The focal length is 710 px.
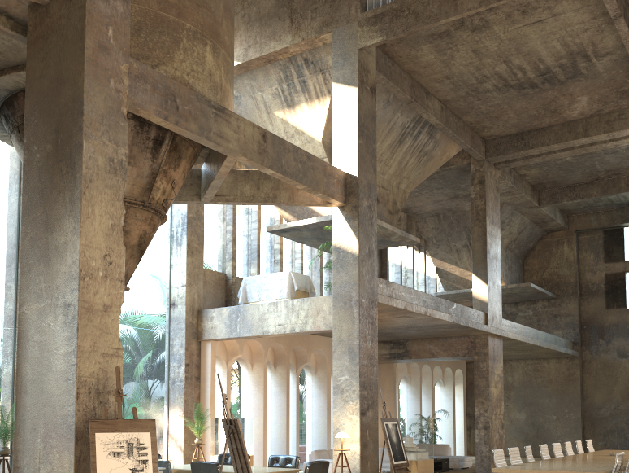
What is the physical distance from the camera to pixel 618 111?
62.5ft

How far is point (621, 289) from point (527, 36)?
48.2ft

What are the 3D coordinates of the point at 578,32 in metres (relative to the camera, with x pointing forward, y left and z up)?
(15.48, -5.38, 4.07)

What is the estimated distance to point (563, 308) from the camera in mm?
27634

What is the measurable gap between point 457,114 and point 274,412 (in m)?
9.11

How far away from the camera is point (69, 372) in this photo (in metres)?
7.51

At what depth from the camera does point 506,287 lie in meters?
25.7

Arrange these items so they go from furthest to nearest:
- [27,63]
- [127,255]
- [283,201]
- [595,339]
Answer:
[595,339] → [283,201] → [127,255] → [27,63]

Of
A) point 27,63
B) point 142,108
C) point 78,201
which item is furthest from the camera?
point 142,108

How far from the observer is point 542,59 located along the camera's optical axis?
16.6m

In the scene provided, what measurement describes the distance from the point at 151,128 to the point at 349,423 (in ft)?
20.7

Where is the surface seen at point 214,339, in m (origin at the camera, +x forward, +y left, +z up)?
(16.08, 2.26, -2.31)

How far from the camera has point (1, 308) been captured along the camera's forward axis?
150 feet

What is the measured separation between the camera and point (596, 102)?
61.0 ft

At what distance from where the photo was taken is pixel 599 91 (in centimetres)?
1802

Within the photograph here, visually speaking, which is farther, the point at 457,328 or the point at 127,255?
the point at 457,328

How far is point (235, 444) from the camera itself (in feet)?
28.7

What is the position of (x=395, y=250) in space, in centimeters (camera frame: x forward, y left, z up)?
(2541, -285, -50)

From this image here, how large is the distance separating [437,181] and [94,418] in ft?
55.2

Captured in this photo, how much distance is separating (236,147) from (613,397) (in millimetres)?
20422

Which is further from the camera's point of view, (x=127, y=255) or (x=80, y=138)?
(x=127, y=255)

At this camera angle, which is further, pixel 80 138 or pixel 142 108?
pixel 142 108

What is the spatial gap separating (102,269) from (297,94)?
31.6 feet
